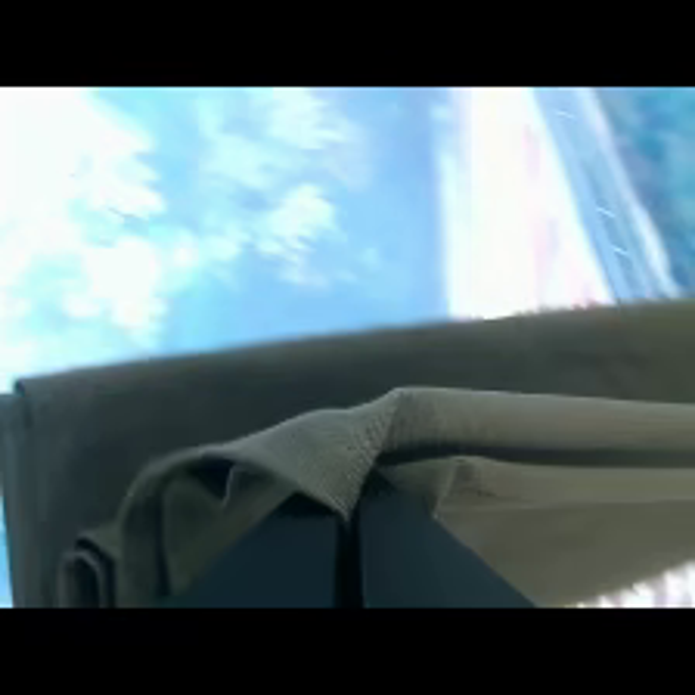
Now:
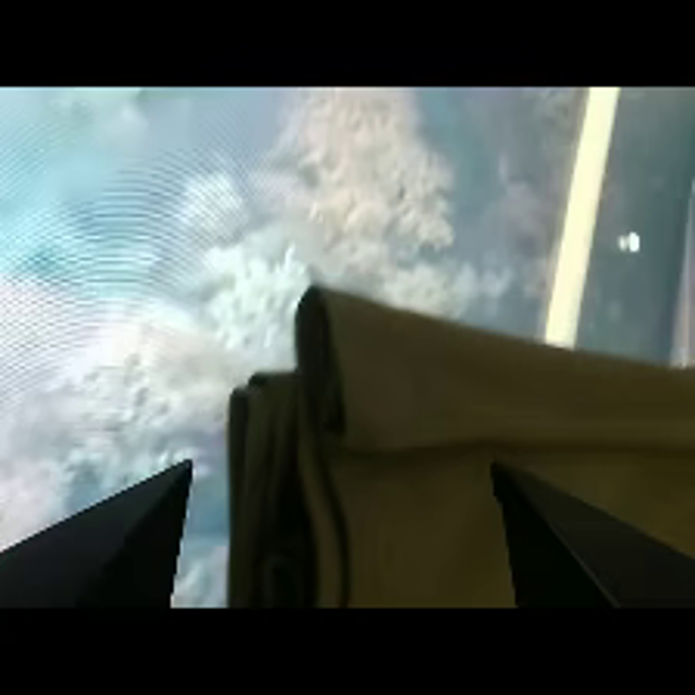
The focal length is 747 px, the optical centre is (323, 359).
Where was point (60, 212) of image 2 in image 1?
out of view
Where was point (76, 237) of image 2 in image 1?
out of view
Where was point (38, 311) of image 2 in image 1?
out of view
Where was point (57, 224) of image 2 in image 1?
out of view
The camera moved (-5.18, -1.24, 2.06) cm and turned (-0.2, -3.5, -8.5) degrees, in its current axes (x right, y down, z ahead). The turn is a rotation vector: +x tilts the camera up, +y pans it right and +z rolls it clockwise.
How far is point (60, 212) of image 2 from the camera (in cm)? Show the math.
Same point in image 1: out of view, so can't triangulate
Depth by eye ≈ 20.8 cm
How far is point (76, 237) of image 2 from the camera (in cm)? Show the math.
Same point in image 1: out of view, so can't triangulate
Depth by eye ≈ 21.0 cm
